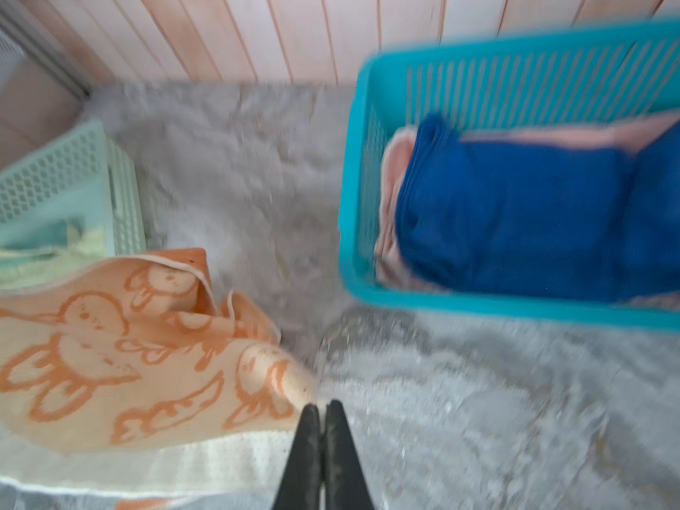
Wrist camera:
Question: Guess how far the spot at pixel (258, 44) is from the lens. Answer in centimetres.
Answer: 45.9

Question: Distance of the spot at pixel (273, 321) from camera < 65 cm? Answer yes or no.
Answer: yes

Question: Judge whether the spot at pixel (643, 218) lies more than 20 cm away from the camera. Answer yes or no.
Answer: yes

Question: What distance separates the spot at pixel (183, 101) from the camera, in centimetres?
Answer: 53.5

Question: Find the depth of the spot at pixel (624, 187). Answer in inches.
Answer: 12.4

